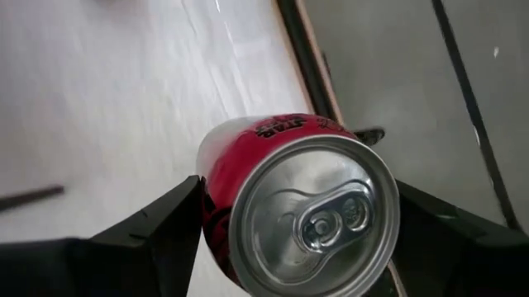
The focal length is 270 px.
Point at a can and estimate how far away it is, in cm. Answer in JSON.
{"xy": [302, 211], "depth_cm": 8.4}
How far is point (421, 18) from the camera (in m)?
1.338
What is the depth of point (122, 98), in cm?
32.6
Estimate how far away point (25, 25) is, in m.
0.311
